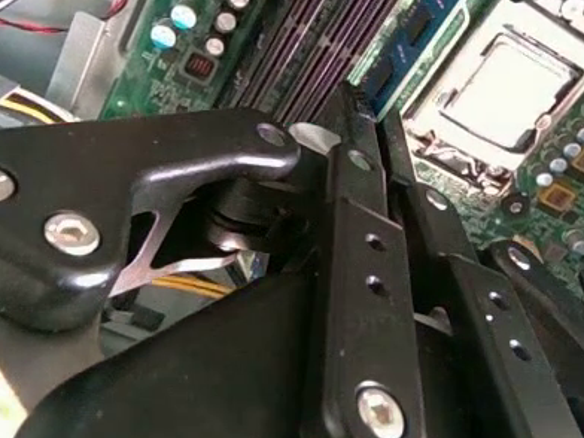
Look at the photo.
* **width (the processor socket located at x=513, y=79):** 0.07 m
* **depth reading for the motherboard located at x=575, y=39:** 0.19 m
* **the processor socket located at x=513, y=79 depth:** 0.20 m
